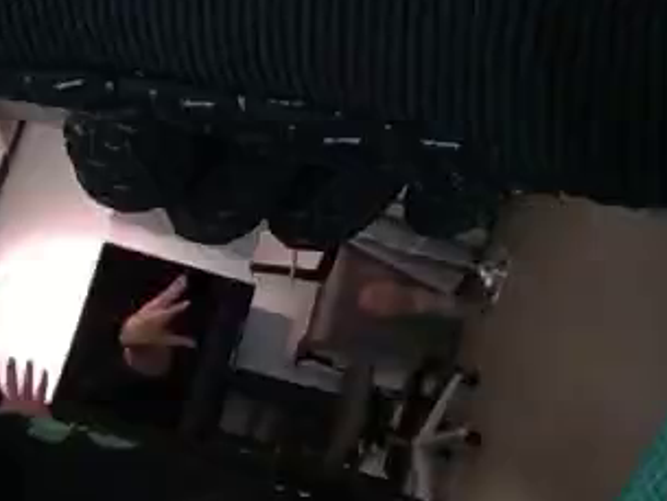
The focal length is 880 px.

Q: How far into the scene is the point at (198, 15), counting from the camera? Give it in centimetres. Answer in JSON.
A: {"answer_cm": 8.2}
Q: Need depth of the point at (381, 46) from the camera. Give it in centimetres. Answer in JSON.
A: {"answer_cm": 7.9}
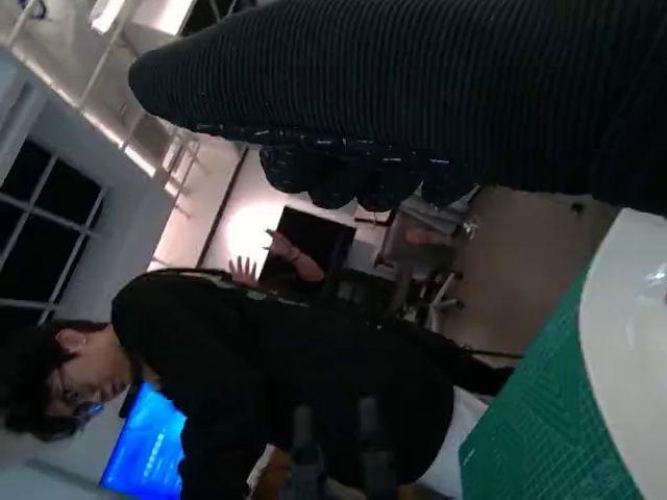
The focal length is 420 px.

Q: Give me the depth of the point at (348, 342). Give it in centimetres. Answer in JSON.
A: {"answer_cm": 68.1}
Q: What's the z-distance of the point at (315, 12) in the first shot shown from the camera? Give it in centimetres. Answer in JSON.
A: {"answer_cm": 7.9}
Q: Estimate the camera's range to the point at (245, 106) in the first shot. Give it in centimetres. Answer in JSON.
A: {"answer_cm": 8.5}
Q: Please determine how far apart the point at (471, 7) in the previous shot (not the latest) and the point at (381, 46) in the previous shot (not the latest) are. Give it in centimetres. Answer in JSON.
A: {"answer_cm": 0.8}
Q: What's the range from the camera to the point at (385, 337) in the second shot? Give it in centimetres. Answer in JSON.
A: {"answer_cm": 70.6}
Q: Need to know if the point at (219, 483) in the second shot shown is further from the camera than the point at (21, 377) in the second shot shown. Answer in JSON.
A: {"answer": false}
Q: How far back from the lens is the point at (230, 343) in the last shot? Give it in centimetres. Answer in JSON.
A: {"answer_cm": 64.5}
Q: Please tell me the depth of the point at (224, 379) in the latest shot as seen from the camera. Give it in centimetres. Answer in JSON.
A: {"answer_cm": 58.8}
